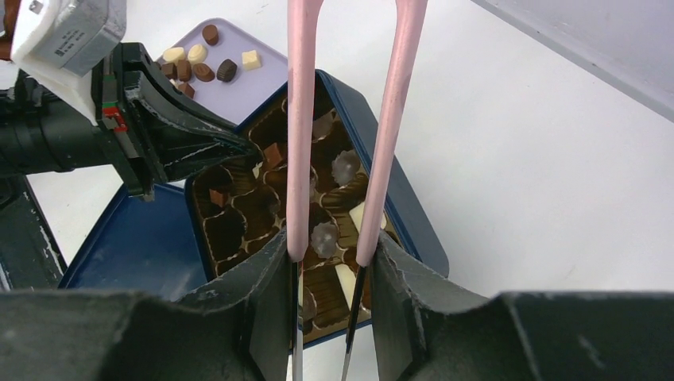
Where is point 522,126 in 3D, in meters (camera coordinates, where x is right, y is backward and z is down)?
(0.246, -0.449, -0.086)

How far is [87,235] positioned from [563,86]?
0.667m

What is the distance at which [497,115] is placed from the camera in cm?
45.9

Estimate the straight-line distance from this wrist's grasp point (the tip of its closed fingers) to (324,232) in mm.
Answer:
115

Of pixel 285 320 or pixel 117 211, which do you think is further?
pixel 117 211

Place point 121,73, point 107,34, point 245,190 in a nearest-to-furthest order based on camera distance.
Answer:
1. point 107,34
2. point 121,73
3. point 245,190

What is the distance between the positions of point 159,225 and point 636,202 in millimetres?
582

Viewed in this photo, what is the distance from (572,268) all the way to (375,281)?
1.203 ft

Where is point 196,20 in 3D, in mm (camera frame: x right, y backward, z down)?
(-243, -597, -301)

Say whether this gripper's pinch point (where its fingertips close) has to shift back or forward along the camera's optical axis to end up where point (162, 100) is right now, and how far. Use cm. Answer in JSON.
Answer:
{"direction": "forward", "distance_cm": 8.6}

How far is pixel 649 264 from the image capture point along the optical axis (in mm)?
367

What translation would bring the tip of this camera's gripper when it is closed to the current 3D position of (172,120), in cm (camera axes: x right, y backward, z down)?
(-11.2, -9.0, -6.7)

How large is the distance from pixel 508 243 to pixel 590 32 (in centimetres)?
32.4

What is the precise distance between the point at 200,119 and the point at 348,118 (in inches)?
4.74

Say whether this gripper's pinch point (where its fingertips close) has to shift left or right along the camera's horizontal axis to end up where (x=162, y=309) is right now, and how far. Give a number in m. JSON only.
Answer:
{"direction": "left", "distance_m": 0.018}

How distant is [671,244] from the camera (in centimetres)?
37.3

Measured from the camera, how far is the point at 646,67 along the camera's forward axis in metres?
0.440

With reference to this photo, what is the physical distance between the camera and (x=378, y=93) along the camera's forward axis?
49.4 cm

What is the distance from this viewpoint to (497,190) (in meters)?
0.418

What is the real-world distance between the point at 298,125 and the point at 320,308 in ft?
0.608

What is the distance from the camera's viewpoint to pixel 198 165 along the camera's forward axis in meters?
0.290

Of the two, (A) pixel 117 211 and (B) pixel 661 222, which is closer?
(B) pixel 661 222

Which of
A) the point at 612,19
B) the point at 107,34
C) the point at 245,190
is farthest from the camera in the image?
the point at 612,19

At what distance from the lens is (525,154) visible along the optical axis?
1.419ft

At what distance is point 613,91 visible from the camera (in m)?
0.456

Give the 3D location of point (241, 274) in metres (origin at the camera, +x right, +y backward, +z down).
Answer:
(-0.025, -0.091, 0.022)
